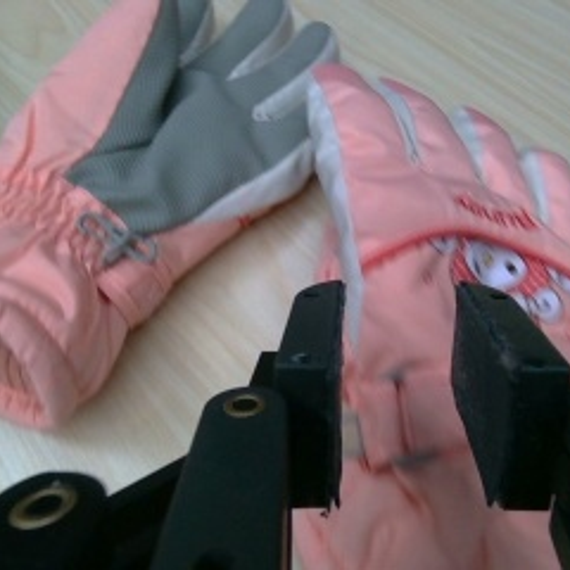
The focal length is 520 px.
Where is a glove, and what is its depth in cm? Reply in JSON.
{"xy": [8, 281], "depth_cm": 14.4}
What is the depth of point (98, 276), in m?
0.17
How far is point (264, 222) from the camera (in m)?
0.22
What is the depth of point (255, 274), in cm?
20.8
